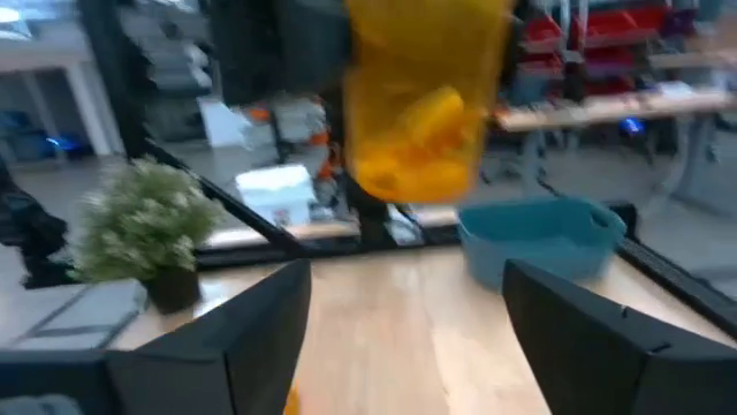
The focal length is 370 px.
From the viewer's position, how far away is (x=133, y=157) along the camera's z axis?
564mm

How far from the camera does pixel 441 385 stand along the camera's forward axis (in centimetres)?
36.4

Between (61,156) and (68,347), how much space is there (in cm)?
544.6

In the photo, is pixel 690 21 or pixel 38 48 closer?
pixel 690 21

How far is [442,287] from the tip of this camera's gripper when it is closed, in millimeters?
435

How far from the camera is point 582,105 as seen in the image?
99.72 inches

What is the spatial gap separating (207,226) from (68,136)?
539.9cm

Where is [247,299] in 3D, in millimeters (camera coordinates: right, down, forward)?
(-26, 19, 78)

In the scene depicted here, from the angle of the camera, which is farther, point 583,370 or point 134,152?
point 134,152

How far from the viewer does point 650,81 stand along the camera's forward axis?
3.194 metres

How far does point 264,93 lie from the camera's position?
141mm

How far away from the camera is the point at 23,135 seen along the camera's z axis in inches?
176.58

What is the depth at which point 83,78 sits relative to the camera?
4358 millimetres

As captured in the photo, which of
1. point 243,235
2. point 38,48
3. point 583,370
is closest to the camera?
point 583,370

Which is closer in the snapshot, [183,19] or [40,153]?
[183,19]

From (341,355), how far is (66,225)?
0.587 m

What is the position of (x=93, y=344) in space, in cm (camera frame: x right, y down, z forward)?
(-36.7, 17.9, 48.9)

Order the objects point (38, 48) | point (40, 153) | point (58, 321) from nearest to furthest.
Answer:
point (58, 321) < point (38, 48) < point (40, 153)

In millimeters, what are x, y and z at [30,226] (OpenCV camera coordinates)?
(-558, 29, 605)

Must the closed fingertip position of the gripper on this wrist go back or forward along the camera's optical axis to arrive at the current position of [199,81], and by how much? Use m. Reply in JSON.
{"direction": "forward", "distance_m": 0.053}

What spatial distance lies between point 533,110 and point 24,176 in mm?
5682

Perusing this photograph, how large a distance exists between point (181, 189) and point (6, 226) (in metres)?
0.360

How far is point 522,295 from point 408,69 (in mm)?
64

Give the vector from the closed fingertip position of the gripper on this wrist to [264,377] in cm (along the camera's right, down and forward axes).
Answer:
(-3.1, 1.5, -3.6)

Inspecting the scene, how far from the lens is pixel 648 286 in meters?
0.471

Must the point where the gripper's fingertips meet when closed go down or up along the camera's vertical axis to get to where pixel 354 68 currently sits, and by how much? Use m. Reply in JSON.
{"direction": "up", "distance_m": 0.055}

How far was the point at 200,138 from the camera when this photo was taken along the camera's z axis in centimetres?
446.4
